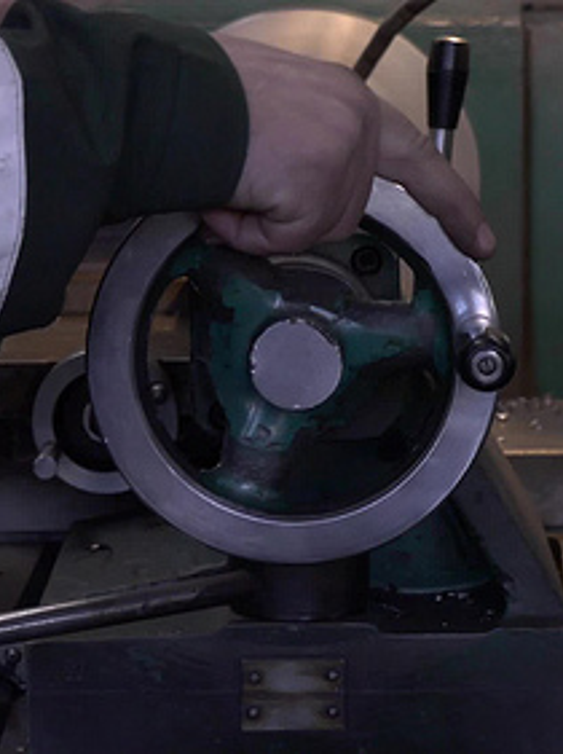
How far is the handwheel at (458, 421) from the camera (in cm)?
143.0
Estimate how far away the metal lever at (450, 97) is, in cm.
148.4
